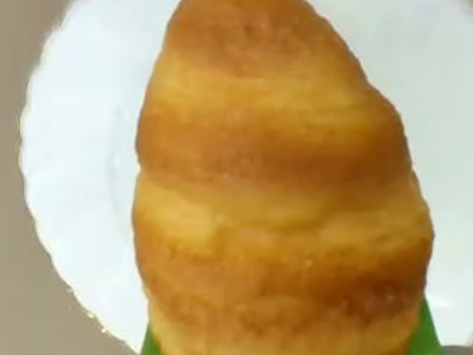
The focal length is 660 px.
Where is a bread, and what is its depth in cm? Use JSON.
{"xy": [280, 216], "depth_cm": 10.1}
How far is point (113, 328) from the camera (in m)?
0.310
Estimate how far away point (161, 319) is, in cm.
11.0
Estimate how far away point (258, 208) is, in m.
0.101
